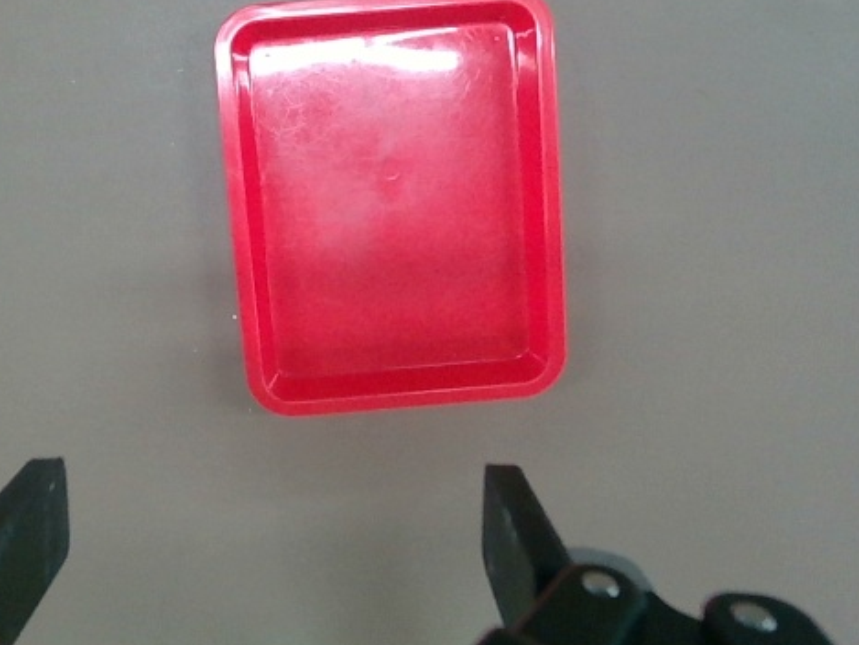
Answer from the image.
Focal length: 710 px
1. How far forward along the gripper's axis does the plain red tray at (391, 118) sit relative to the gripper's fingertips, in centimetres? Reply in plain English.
In the gripper's forward direction, the gap from the tips to the plain red tray at (391, 118) measures 43.1cm.
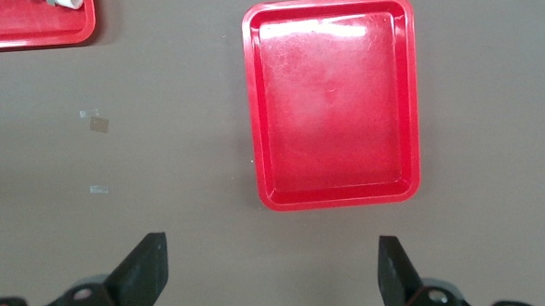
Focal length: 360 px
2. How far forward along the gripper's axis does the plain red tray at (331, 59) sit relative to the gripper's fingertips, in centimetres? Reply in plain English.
In the gripper's forward direction, the gap from the tips to the plain red tray at (331, 59) measures 43.2cm.
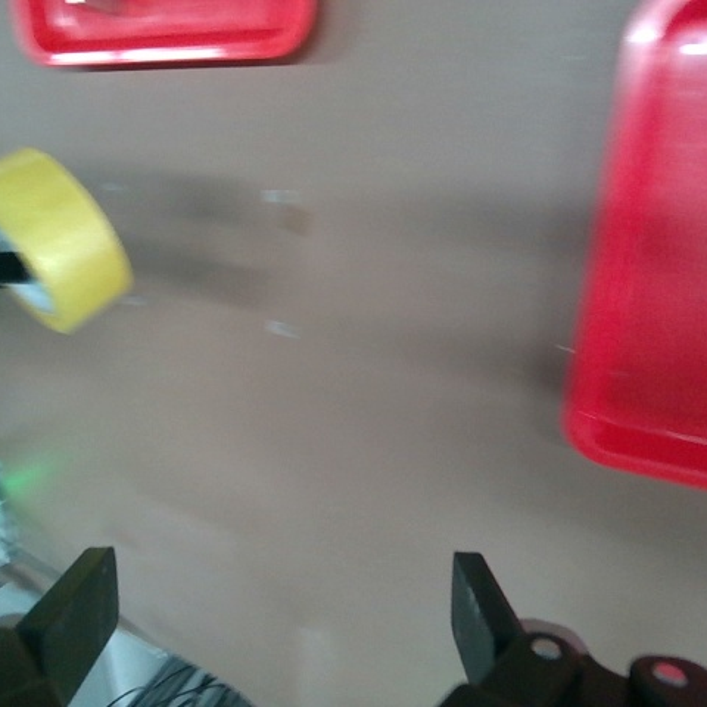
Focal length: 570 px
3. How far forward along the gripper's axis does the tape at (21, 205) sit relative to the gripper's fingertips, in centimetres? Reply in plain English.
In the gripper's forward direction, the gap from the tips to the tape at (21, 205) measures 18.5cm.
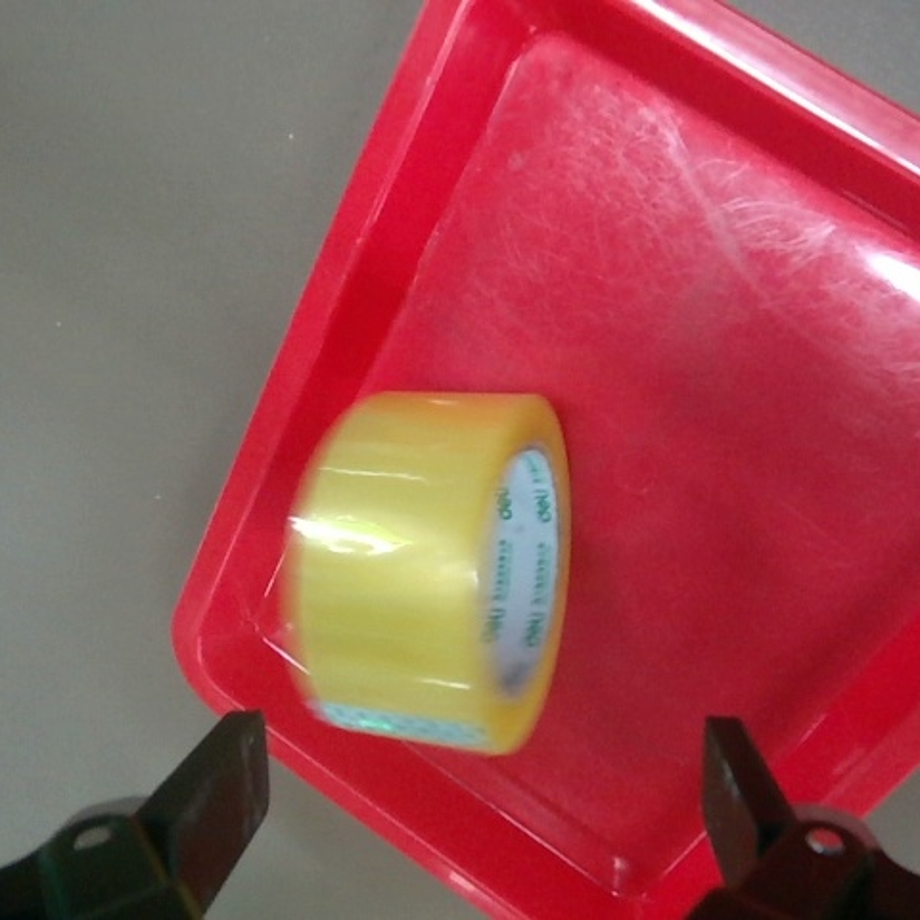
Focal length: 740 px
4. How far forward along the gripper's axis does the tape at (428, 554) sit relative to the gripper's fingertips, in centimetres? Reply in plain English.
In the gripper's forward direction, the gap from the tips to the tape at (428, 554) measures 2.8cm.
